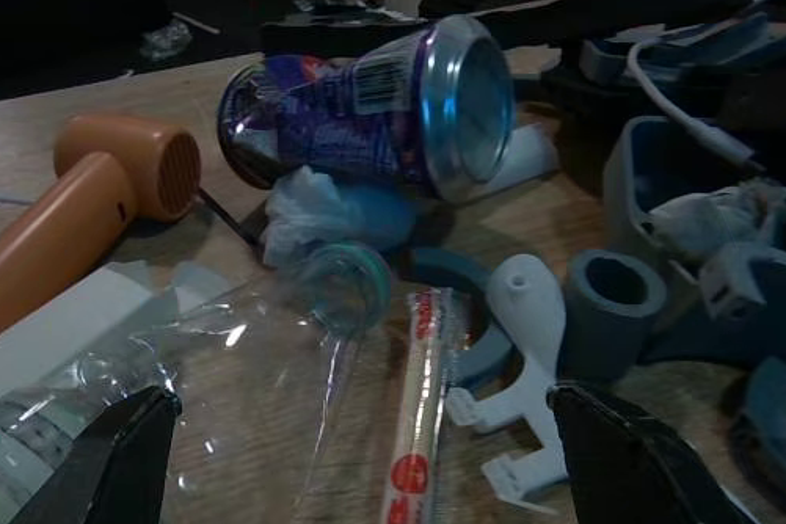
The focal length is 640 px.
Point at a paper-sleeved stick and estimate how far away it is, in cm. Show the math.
Position in the image: (408, 480)
Edge pixels: (385, 493), (430, 500)
Size in the image = sqrt((430 - 385)^2 + (500 - 493)^2) = 46 px
True size ≈ 1.2 cm
Distance from the camera = focal length * true size / size in the image = 640 * 1.2 / 46 = 16.7 cm
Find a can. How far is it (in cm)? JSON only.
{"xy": [378, 96], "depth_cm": 22.7}
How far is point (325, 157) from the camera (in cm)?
24.5
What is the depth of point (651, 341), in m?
0.214
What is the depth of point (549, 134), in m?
0.350
